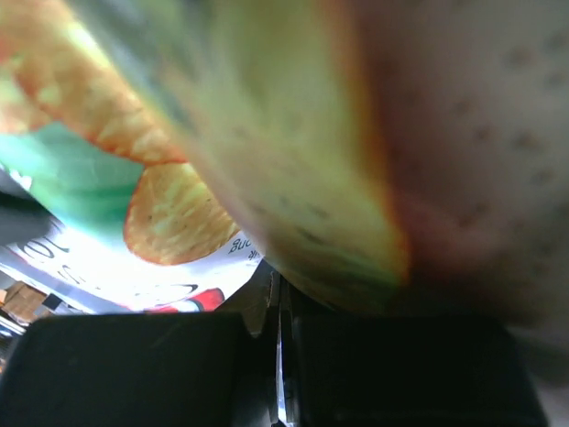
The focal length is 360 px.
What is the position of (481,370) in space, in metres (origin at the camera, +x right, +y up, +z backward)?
(0.020, -0.016, -0.036)

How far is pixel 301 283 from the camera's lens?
0.10 meters

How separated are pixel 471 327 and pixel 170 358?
3.3 centimetres

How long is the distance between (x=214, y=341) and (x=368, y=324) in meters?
0.02

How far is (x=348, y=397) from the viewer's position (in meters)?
0.04

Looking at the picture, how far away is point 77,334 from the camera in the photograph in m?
0.04

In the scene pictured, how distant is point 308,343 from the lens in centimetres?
3.9

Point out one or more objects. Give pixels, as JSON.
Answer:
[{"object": "green bag", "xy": [297, 176]}]

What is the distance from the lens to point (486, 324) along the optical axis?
0.04 metres

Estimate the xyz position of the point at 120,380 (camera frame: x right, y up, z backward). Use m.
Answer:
(-0.017, -0.017, -0.036)

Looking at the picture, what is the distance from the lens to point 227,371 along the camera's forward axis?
0.04m

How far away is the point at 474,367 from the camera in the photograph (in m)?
0.04

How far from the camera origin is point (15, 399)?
33mm
